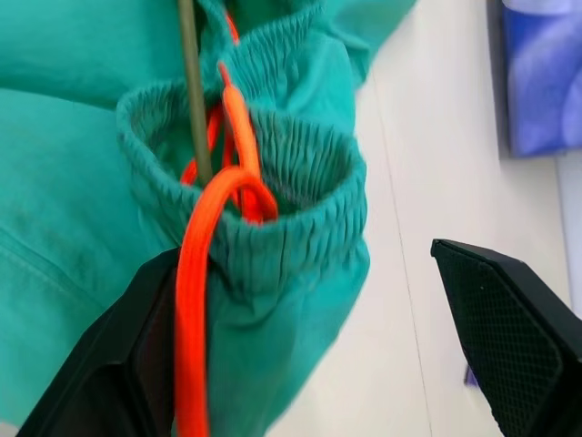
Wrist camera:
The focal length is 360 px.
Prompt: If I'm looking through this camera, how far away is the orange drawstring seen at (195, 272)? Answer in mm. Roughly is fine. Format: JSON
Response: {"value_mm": 70}

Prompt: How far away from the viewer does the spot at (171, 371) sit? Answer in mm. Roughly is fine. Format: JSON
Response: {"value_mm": 69}

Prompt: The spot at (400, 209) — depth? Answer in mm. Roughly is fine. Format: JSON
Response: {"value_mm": 342}

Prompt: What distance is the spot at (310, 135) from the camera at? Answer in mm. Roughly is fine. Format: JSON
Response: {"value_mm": 100}

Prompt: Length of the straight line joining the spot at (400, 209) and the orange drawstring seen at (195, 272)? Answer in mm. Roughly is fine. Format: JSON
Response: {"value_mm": 301}

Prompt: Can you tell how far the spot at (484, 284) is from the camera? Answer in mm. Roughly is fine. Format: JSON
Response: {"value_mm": 79}

